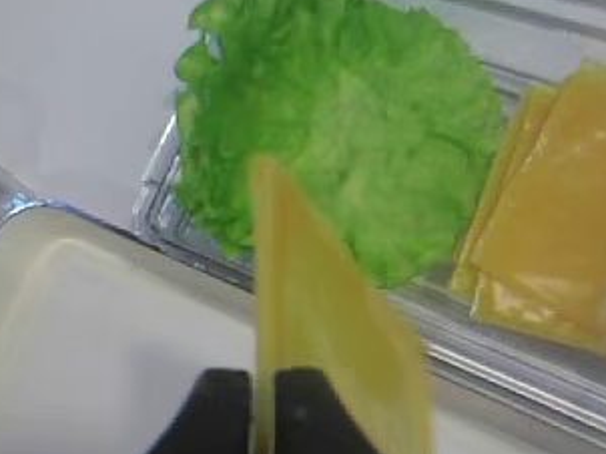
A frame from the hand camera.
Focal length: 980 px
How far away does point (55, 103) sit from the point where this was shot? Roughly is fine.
roughly 0.46 m

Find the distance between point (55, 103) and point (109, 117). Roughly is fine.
roughly 0.03 m

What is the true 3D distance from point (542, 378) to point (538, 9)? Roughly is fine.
roughly 0.15 m

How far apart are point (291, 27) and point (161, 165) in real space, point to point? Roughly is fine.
roughly 0.07 m

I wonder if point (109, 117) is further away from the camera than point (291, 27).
yes

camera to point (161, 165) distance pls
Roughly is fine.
roughly 0.36 m

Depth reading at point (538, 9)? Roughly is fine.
roughly 0.40 m

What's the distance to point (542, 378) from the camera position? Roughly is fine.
roughly 0.35 m

